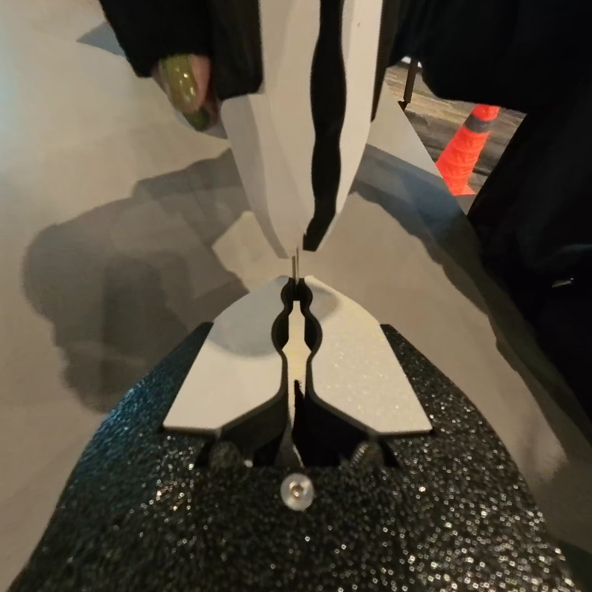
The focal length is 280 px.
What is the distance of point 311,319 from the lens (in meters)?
0.098

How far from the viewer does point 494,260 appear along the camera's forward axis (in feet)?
0.865

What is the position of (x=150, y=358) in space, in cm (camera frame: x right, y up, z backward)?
(-7.9, -3.4, -15.1)

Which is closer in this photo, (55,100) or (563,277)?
(563,277)

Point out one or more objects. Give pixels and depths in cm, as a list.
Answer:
- traffic cone (466, 149): 147.0 cm
- screw (295, 266): 13.1 cm

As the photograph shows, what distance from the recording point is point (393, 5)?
107 mm

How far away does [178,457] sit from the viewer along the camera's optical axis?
58mm

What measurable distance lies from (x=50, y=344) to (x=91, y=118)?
0.227 meters

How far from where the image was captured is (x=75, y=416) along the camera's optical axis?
0.128 meters

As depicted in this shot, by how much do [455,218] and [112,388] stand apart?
1.201 feet

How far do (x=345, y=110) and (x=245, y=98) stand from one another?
4.5 cm

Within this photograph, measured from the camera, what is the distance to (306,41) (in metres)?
0.077

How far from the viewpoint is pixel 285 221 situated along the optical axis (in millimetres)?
98

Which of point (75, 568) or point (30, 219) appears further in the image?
point (30, 219)

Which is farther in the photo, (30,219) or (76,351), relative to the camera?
(30,219)

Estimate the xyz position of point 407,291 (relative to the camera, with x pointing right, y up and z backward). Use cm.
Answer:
(9.5, 0.4, -23.6)

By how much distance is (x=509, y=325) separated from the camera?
24.5 centimetres

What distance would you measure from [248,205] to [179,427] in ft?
0.699
